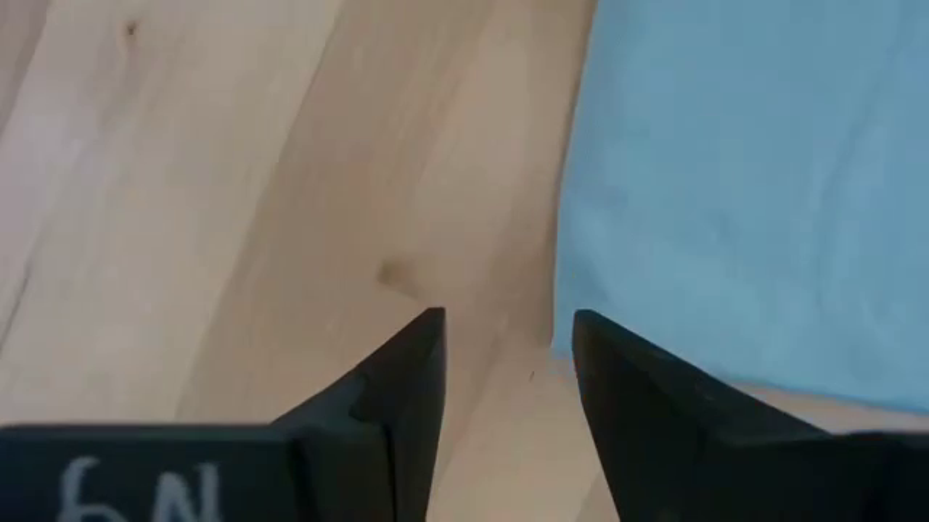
find the forward offset of the blue-teal towel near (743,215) from the fingertips along the gripper's axis
[inches] Leave out the unit.
2.1
By how much, and which way, is the blue-teal towel off to the side of the gripper in inches? Leave out the unit. Positive means right.
3.2
